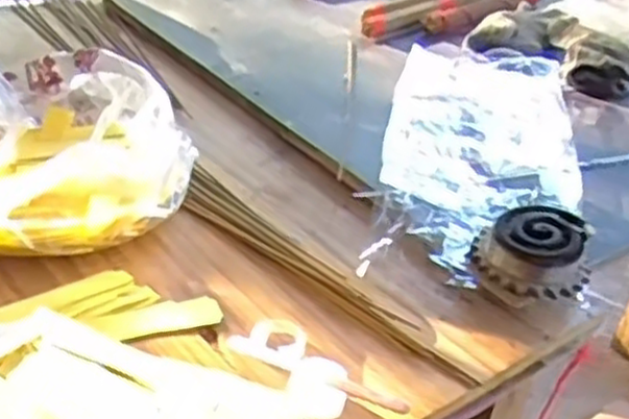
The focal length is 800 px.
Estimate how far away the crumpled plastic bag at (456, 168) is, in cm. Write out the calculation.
Edge pixels: (468, 55), (468, 287)
Real size ≈ 22.0 cm
Apparent size = 287 - 55 = 232 px
Distance = focal length · real size / apparent size = 800 · 22.0 / 232 = 75.9 cm
